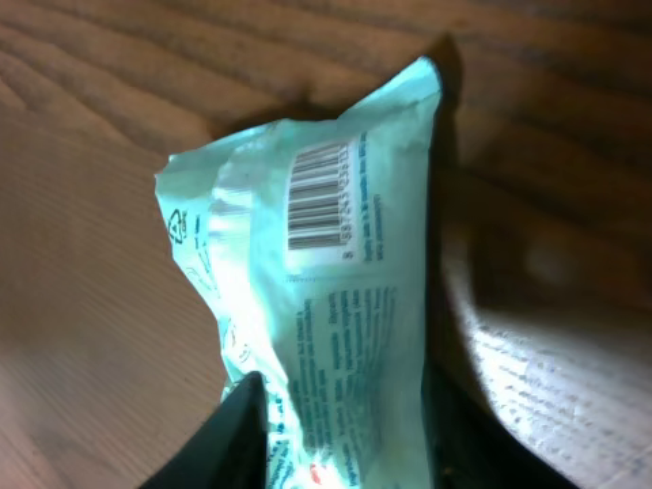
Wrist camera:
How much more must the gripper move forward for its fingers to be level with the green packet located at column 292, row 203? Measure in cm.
1.6 cm
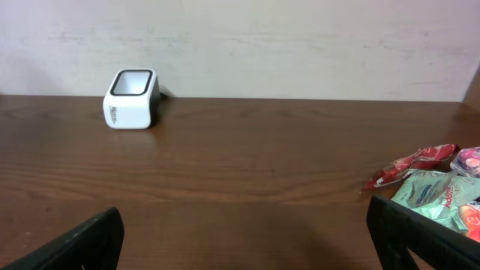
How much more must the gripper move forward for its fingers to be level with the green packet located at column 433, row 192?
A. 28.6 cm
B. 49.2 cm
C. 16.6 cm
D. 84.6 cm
C. 16.6 cm
